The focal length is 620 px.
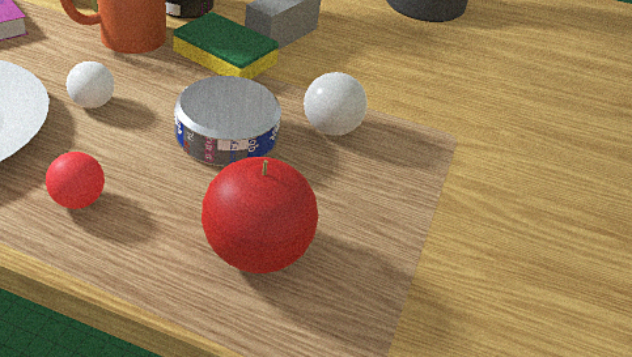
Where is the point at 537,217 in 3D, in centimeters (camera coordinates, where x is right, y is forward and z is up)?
(16.3, 48.8, -2.8)

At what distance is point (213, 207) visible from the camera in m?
0.37

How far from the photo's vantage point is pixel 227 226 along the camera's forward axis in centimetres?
36.6

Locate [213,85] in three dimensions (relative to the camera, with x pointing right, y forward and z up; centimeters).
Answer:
(-8.4, 49.8, 7.6)

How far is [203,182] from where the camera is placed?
0.46 m

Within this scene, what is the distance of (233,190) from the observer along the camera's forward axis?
0.37 metres

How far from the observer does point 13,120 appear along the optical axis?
47.1 centimetres

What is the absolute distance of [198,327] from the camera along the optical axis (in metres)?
0.37

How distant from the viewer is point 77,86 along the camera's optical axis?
19.00 inches

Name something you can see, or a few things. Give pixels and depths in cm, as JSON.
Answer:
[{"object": "ball", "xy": [75, 179], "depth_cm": 39.8}, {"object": "sponge", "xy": [225, 46], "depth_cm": 56.7}]

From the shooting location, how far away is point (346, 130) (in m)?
0.51
